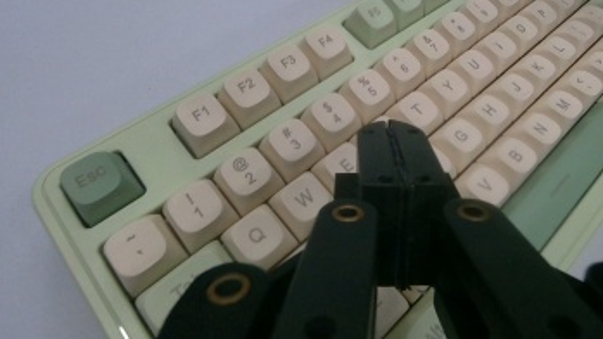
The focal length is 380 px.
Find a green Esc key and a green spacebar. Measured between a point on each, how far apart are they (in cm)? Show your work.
Green Esc key: pixel (101, 185), depth ≈ 11.4 cm
Green spacebar: pixel (539, 206), depth ≈ 13.3 cm
Offset in the image plane ≈ 14.4 cm
Depth offset = 13.3 - 11.4 = 1.9 cm
Total distance = √(offset in the image plane² + depth offset²) = √(14.4² + 1.9²) = 14.5 cm
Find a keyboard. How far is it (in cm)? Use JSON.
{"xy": [529, 49], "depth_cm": 18.0}
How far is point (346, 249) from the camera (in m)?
0.061
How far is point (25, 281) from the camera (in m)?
0.133
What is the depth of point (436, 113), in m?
0.149
